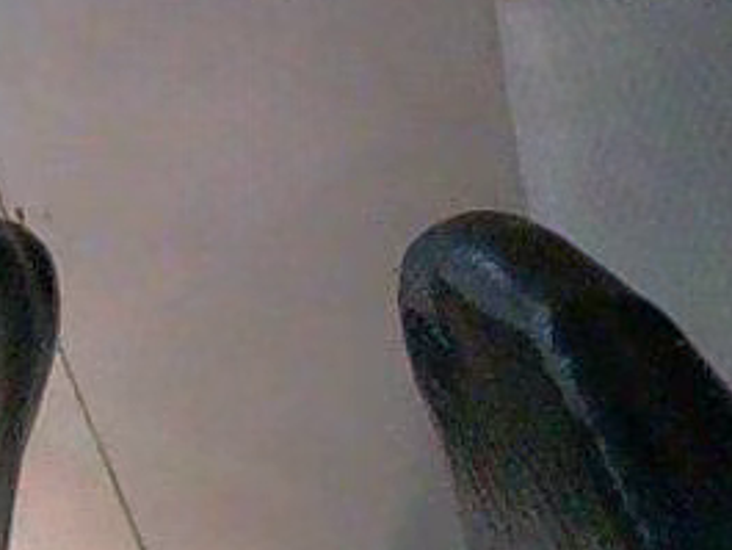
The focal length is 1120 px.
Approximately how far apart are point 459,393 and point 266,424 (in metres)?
0.599

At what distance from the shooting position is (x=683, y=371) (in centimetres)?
7.6

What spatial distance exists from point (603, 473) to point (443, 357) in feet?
0.103

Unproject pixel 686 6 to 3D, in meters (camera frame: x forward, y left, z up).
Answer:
(0.706, -0.190, 0.163)

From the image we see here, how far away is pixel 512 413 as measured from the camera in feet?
0.277

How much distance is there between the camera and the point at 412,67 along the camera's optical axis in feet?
2.191

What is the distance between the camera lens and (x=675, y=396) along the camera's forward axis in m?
0.073

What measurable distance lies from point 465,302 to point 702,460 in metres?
0.026

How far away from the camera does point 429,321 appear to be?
102 mm

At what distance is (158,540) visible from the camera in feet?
2.247

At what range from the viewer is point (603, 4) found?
0.692 meters

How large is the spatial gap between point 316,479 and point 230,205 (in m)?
0.178

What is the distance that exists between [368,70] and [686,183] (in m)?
0.211

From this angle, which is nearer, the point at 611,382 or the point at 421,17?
the point at 611,382

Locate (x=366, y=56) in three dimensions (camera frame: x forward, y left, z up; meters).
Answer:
(0.659, 0.000, 0.128)

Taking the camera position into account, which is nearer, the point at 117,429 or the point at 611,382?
the point at 611,382

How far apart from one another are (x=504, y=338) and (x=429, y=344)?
0.76 inches

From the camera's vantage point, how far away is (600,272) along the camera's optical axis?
8.9 centimetres

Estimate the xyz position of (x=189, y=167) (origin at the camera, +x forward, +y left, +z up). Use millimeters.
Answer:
(641, 102, 62)

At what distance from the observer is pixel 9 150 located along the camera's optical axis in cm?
61.0
